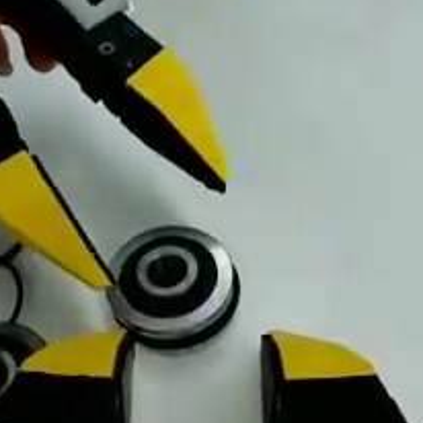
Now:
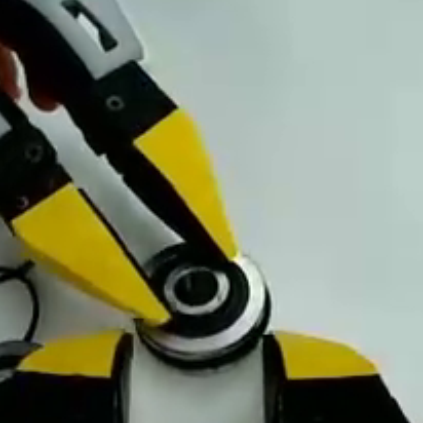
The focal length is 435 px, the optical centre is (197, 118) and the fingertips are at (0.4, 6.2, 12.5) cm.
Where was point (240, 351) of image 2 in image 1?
[210, 330]
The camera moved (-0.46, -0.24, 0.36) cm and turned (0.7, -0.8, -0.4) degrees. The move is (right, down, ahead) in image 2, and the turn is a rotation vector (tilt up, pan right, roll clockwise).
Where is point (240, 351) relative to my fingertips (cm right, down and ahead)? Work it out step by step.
Same point in image 1: (210, 330)
Lens distortion: too large to triangulate
Depth by eye ≈ 11.2 cm
Right of the camera ≈ 1.2 cm
Down from the camera ≈ 6.7 cm
From the fingertips = (right, down, depth) - fingertips = (1.2, 6.7, 11.2) - (0.4, 6.2, 12.5) = (0.8, 0.5, -1.3) cm
Between the fingers? yes
